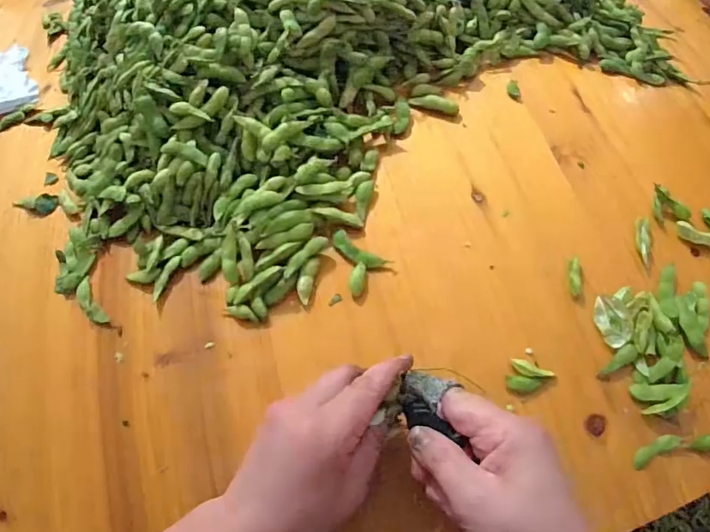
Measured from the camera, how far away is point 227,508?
266 millimetres

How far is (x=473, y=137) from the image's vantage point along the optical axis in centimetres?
46.0

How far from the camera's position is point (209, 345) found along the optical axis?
374mm

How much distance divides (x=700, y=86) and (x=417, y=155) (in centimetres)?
37.6

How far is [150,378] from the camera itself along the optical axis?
0.36 meters

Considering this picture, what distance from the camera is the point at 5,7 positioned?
0.68 meters

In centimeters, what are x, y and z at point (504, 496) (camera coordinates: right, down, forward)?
(7.1, 11.5, 23.4)

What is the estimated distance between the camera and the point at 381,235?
410 mm

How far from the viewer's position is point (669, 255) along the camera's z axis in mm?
391

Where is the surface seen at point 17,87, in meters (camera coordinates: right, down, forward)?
(-0.422, -0.209, 0.524)

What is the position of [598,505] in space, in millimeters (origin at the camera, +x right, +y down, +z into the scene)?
(158, 164, 301)

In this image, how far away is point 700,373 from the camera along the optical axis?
13.30 inches

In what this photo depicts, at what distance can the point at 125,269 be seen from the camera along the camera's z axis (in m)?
0.41
